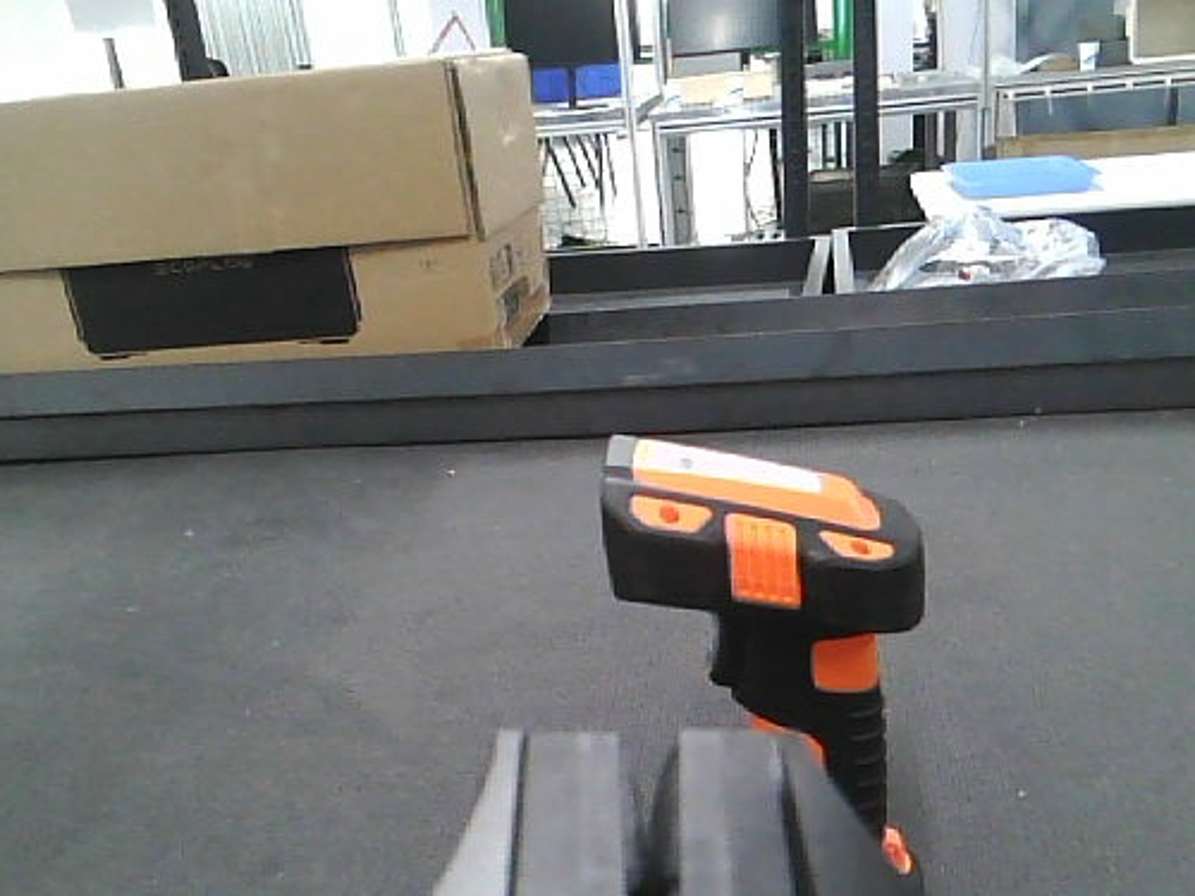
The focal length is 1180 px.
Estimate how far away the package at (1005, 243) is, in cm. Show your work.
Actual size ≈ 26.8 cm
Opposite edges: (897, 252), (1095, 237)
Size in pixels = √((1095 - 897)² + (252 - 237)²) = 199 px
Depth = focal length × actual size / size in pixels = 1180 × 26.8 / 199 = 158.9 cm
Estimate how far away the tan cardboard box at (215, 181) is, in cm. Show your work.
Actual size ≈ 22.7 cm
Opposite edges: (206, 82), (233, 361)
Size in pixels = √((233 - 206)² + (361 - 82)²) = 280 px
Depth = focal length × actual size / size in pixels = 1180 × 22.7 / 280 = 95.7 cm
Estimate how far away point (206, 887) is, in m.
0.491
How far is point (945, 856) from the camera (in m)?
0.465
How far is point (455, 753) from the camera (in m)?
0.567
